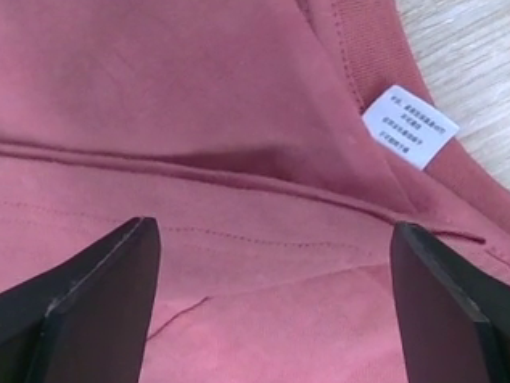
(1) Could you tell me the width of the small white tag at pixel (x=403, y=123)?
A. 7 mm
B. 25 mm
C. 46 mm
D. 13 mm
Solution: B
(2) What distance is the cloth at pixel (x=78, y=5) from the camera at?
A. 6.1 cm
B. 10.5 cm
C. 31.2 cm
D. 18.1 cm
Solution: D
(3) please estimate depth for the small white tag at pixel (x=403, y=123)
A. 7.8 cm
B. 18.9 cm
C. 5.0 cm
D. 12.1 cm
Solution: B
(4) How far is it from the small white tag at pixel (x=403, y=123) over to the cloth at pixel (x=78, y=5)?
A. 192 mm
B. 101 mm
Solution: B
